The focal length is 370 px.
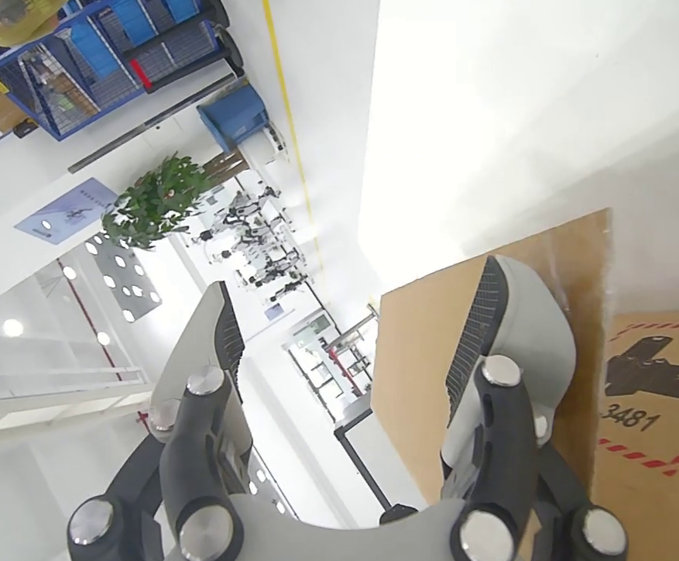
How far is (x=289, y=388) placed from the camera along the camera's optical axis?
6115 millimetres

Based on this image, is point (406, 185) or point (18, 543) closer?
point (406, 185)

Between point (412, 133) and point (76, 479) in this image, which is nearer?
point (412, 133)

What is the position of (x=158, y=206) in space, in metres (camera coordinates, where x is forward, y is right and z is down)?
(3.394, -1.666, -0.635)

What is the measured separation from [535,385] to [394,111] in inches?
11.19

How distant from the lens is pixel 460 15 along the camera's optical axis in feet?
0.619

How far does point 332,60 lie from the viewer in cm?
183.5

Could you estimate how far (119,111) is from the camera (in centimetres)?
323.8

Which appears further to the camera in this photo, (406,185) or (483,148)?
(406,185)

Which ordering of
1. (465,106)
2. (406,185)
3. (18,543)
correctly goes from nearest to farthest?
1. (465,106)
2. (406,185)
3. (18,543)

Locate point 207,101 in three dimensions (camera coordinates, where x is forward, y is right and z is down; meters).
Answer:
(3.476, -1.275, -1.674)

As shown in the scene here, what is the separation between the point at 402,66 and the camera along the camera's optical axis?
0.878ft

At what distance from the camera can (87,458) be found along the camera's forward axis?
4608 millimetres

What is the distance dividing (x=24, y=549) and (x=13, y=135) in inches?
145.06

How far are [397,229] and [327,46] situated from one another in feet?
5.444

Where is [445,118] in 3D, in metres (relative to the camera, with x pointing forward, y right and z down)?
(0.261, 0.076, -0.113)

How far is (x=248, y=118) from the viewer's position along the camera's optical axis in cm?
353.1

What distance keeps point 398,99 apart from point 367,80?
1.523 meters

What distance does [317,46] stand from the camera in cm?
189.6

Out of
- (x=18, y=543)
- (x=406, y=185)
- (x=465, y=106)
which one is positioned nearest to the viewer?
(x=465, y=106)

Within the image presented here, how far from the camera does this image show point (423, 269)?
53.2cm

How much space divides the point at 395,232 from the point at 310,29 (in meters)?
1.786

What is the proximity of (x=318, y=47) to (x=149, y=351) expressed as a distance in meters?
5.621
